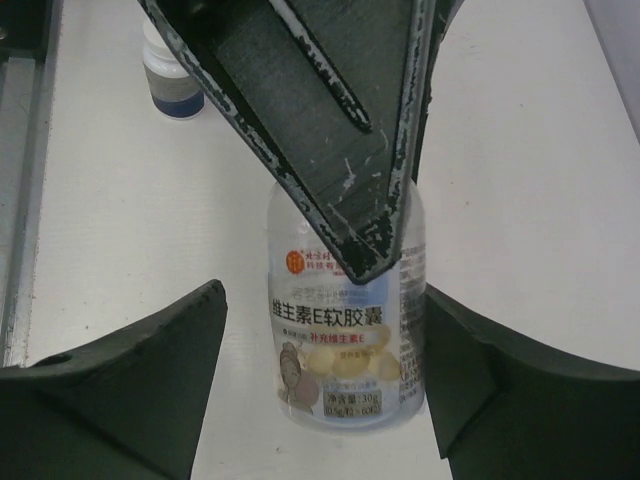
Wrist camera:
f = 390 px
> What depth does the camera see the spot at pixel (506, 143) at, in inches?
18.4 in, roughly.
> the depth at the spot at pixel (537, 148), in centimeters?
47.8 cm.
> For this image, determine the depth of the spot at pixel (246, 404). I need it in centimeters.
The spot at pixel (246, 404) sits about 31.4 cm away.
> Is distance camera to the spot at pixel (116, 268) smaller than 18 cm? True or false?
false
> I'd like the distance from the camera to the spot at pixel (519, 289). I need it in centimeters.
Approximately 40.8 cm.
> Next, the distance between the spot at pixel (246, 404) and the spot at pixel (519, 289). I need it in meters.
Just about 0.297 m.
